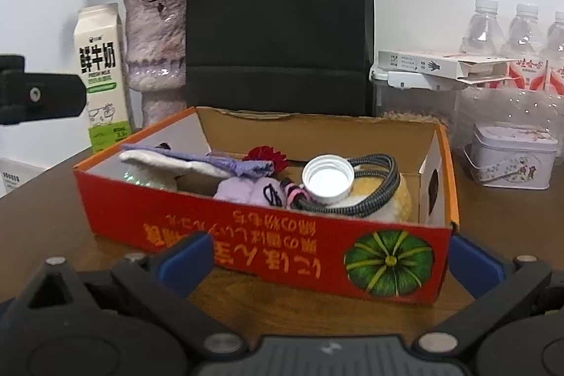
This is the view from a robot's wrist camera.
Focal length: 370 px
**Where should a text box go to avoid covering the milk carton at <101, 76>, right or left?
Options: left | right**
right

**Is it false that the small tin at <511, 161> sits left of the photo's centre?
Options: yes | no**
yes

